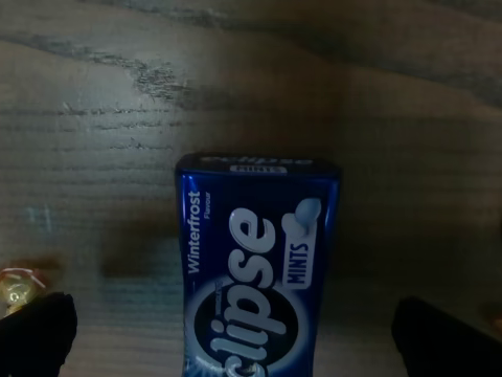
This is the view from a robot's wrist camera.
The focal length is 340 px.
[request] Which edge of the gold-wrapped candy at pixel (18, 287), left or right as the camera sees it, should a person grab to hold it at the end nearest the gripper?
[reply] Right
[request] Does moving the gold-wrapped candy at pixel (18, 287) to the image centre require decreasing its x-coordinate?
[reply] No
